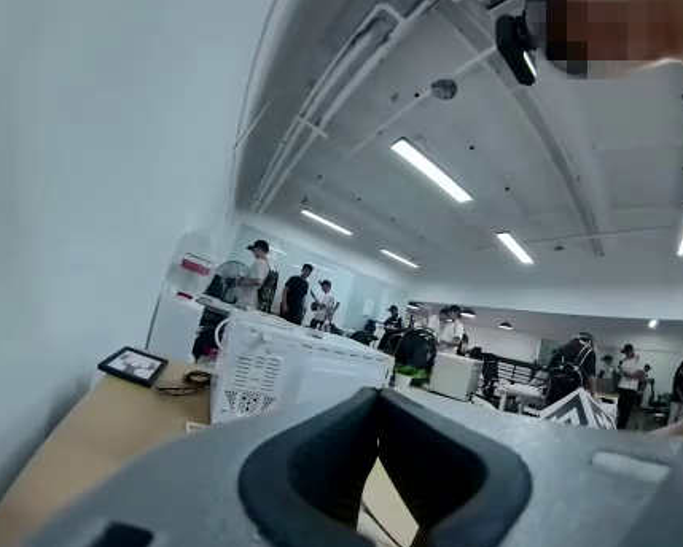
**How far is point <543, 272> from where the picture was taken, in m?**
4.28 m

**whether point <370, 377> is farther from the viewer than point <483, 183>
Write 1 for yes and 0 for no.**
0

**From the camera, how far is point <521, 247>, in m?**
3.30 m

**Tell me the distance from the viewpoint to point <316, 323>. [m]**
5.17 m

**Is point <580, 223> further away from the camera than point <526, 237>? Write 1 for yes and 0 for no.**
0

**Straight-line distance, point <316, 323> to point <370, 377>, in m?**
4.65 m

